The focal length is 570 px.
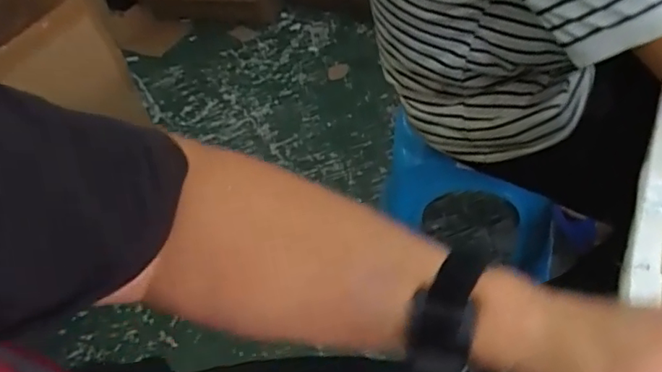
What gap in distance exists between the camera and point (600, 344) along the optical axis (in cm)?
26.1

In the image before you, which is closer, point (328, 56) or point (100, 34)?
point (100, 34)

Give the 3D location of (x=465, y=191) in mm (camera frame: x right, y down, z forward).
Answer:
(230, 9, 943)

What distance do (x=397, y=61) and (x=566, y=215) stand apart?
590 millimetres

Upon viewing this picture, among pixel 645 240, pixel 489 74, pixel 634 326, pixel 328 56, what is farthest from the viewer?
pixel 328 56

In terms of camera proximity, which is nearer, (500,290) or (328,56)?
(500,290)

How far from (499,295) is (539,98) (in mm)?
532

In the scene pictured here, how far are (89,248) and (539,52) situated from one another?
58.2cm

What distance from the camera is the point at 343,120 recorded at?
1731mm

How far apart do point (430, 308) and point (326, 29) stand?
6.180ft

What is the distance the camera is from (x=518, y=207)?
942 mm

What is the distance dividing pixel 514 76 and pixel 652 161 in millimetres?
303

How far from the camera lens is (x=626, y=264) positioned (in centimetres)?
40.5

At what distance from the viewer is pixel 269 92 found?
6.273 ft

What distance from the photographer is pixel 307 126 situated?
1713mm

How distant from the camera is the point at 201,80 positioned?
6.386 ft

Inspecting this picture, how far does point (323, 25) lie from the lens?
2.072 meters

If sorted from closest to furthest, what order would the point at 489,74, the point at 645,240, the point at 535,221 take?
the point at 645,240, the point at 489,74, the point at 535,221

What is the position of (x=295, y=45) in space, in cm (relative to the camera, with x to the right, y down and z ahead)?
(-11.6, -49.2, 205.1)

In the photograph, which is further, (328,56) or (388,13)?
(328,56)

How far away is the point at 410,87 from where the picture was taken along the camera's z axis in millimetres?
825

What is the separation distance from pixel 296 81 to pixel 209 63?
32.7 cm

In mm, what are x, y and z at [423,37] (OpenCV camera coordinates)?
(121, -190, 725)
